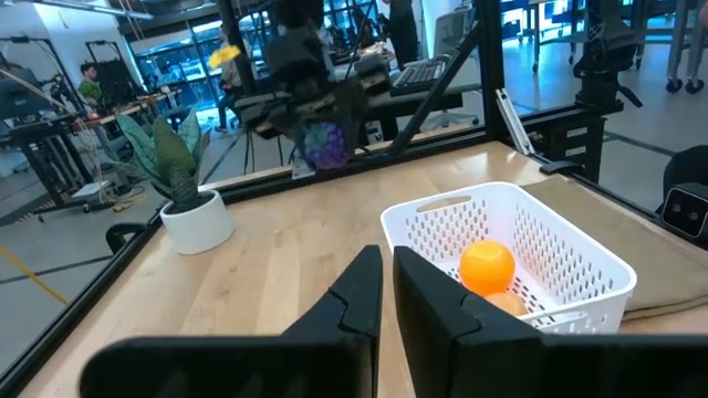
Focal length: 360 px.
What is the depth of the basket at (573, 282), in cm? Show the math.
Real span ~ 21.2 cm
Opposite edges: (418, 200), (624, 308)
Span in pixels = sqrt((624 - 418)**2 + (308 - 200)**2) = 233 px
Distance = focal length * real span / span in pixels = 360 * 21.2 / 233 = 32.8 cm
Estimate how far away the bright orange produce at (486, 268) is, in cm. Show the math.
Real span ~ 5.0 cm
Opposite edges: (459, 268), (513, 268)
Span in pixels = 513 - 459 = 54 px
Distance = focal length * real span / span in pixels = 360 * 5.0 / 54 = 33.3 cm
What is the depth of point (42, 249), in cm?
305.1
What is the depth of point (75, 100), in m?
3.53
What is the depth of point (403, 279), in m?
0.09
